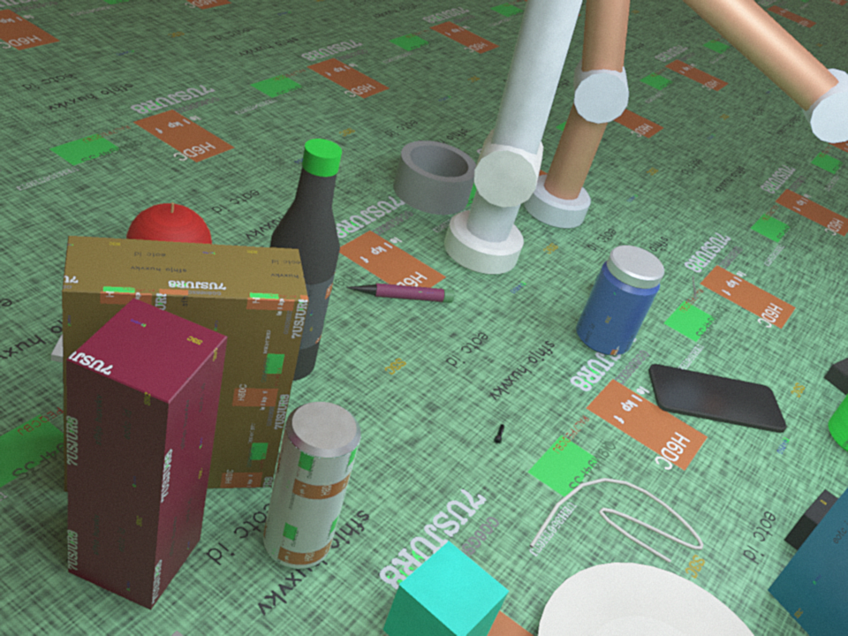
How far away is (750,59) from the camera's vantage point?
1.056 metres

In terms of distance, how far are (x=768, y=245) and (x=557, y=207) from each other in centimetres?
33.7

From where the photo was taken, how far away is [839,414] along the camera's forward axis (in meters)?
0.970

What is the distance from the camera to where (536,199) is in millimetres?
1180

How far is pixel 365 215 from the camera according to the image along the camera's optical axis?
1109 mm

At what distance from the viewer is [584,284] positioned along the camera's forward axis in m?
1.102

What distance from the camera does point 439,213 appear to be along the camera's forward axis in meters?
1.147

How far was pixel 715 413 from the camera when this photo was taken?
95.6 cm

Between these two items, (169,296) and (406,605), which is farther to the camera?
(406,605)

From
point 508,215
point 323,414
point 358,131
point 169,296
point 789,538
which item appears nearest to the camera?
point 169,296

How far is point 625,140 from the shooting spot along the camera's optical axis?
4.757 feet

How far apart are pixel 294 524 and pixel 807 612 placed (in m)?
0.434

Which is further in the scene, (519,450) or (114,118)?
(114,118)

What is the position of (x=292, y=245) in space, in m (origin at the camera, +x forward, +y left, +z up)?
(0.769, 0.110, 0.061)

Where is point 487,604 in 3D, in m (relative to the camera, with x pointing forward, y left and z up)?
(0.649, -0.044, -0.202)

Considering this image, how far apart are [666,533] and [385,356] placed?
12.31 inches

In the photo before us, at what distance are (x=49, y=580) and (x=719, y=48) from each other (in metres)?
1.715

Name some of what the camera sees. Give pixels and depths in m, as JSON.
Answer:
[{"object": "marker", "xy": [406, 292], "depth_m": 0.987}, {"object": "box", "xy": [140, 448], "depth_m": 0.553}]
